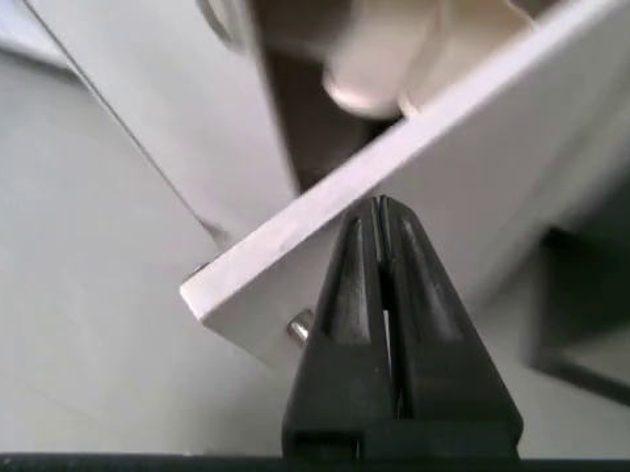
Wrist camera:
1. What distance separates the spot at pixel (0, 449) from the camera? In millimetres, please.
874 millimetres from the camera.
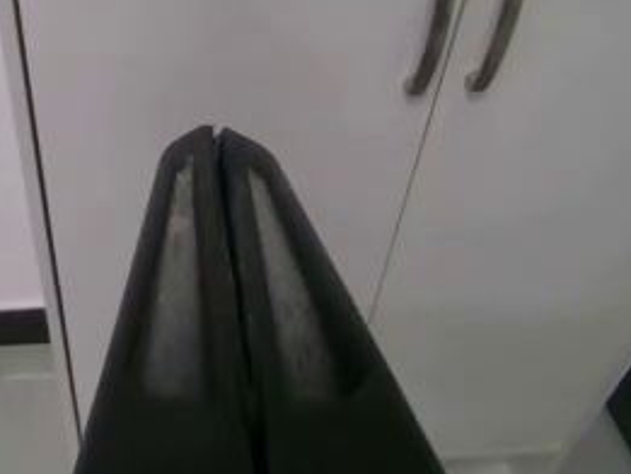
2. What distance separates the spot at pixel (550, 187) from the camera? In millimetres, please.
557 millimetres from the camera.
